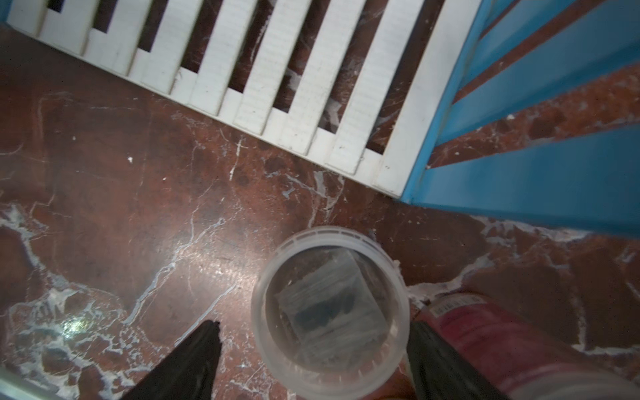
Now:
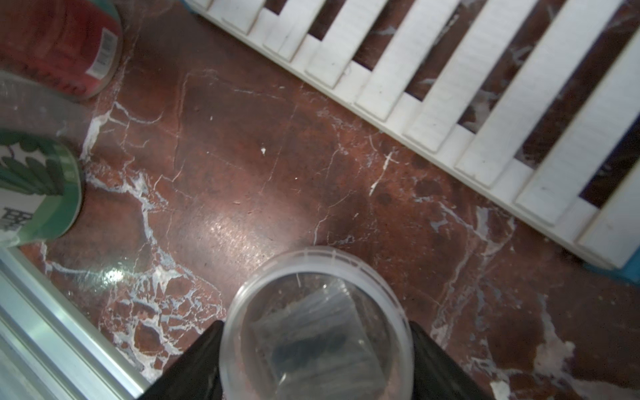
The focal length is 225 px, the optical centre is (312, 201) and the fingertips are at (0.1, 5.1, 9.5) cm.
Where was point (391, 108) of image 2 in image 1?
[220, 103]
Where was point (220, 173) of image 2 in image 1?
[94, 188]
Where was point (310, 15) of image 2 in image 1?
[135, 31]
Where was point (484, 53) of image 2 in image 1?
[280, 47]
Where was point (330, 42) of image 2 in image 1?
[157, 53]
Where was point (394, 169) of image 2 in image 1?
[245, 154]
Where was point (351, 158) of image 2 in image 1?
[209, 151]
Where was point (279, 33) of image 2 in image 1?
[110, 50]
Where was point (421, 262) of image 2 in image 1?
[281, 226]
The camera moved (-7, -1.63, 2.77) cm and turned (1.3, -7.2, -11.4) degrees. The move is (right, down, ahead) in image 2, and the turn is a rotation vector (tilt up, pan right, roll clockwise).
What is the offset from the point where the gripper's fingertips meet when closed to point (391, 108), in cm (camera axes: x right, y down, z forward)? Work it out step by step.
Same point in image 1: (220, 103)
Lens distortion: small
Without the rotation = (220, 103) rotated by (-1.3, 7.2, 11.4) degrees = (271, 100)
Parallax in x = 271 − 391 = -120 px
Pixels from centre = 271 − 312 = -41 px
Depth = (focal length × move right − pixels from centre × move ahead) ÷ parallax = (225 × (-7) − (-41) × 2.77) ÷ (-120) = (-1575 − (-113.57)) ÷ (-120) = -1461.43 ÷ (-120) = 12.2 cm
Right of the camera ≈ 4.3 cm
Down from the camera ≈ -4.7 cm
Offset = (right, down, depth) − fingertips = (4.3, -4.7, 12.2) − (0.1, 5.1, 9.5) = (4.2, -9.8, 2.7) cm
Between the fingers? no
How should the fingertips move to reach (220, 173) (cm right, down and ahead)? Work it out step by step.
Same point in image 1: (94, 188)
Lens distortion: small
Without the rotation = (94, 188) rotated by (-1.3, 7.2, 11.4) degrees = (149, 158)
Parallax in x = 149 − 220 = -71 px
Pixels from centre = 149 − 312 = -163 px
Depth = (focal length × move right − pixels from centre × move ahead) ÷ parallax = (225 × (-7) − (-163) × 2.77) ÷ (-71) = (-1575 − (-451.51)) ÷ (-71) = -1123.49 ÷ (-71) = 15.8 cm
Right of the camera ≈ -6.5 cm
Down from the camera ≈ -1.8 cm
Offset = (right, down, depth) − fingertips = (-6.5, -1.8, 15.8) − (0.1, 5.1, 9.5) = (-6.6, -6.9, 6.3) cm
Between the fingers? no
